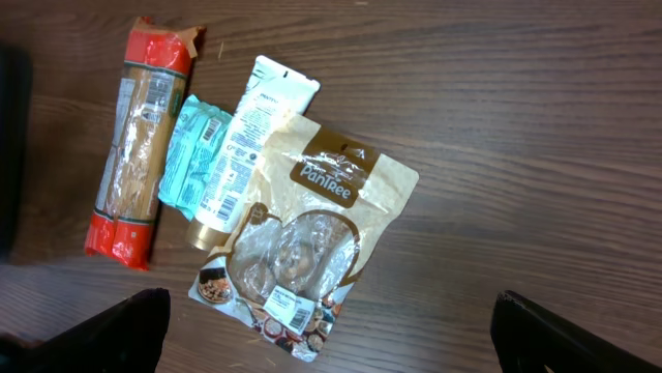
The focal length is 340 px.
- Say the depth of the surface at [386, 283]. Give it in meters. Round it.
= 0.34
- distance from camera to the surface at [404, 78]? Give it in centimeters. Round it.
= 34
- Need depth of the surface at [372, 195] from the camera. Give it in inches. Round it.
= 13
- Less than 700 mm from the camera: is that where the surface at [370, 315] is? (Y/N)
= Y
